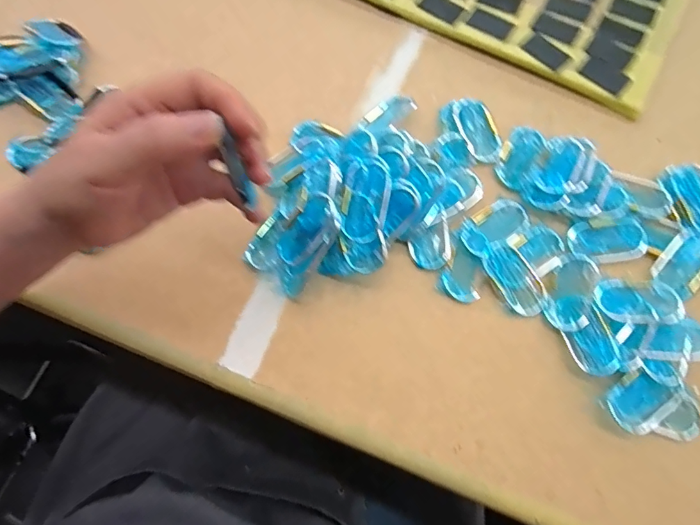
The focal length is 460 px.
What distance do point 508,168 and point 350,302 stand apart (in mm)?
171

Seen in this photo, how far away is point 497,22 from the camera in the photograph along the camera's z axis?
411 millimetres

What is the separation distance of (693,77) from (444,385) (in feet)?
1.148

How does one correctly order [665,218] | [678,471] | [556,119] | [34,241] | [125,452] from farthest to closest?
[125,452]
[556,119]
[665,218]
[678,471]
[34,241]

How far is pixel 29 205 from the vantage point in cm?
25.1

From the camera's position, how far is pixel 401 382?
0.325 m

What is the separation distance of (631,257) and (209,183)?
31.3 centimetres

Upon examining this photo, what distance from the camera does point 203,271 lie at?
0.358 metres

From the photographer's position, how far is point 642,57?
389 millimetres

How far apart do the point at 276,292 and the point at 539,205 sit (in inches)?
8.49

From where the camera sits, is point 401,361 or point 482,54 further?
point 482,54

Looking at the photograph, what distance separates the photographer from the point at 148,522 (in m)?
0.360

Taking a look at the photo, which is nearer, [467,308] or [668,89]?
[467,308]

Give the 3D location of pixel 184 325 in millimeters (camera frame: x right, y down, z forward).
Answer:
(-124, 47, 347)

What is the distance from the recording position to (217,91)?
246mm

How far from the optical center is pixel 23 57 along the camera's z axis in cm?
40.1

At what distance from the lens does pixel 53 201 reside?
0.243 m

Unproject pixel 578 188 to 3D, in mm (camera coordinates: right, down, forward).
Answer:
(176, -57, 349)

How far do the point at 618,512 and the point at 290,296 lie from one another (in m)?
0.264

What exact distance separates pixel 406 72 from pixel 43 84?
1.029 ft

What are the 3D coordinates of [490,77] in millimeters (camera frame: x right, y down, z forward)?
(125, -163, 403)

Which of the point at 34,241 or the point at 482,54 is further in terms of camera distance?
the point at 482,54

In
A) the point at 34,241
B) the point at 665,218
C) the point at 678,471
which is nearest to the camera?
the point at 34,241
